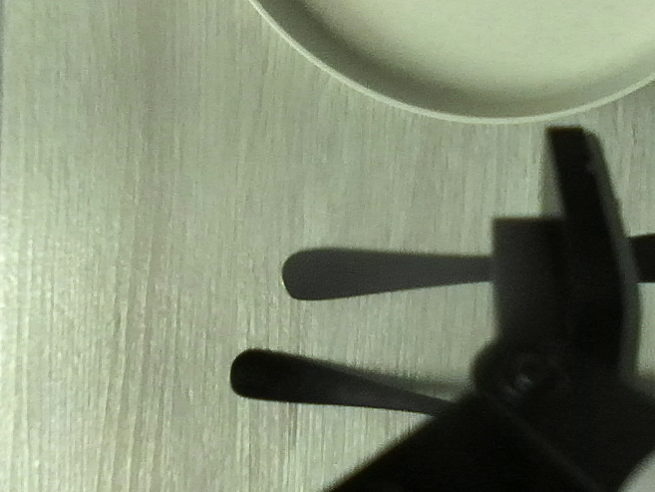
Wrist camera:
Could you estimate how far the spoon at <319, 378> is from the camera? Roughly 46 centimeters.
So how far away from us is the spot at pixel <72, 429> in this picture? Maybe 47 centimeters.
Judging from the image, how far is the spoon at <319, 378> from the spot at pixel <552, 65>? They're about 17 centimeters apart.
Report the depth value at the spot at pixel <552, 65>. The camera is 45 centimeters from the spot at pixel <552, 65>.
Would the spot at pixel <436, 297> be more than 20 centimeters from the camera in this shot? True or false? True.
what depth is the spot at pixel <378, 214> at It's roughly 46 centimeters from the lens.
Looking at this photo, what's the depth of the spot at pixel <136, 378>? Roughly 47 centimeters from the viewpoint.
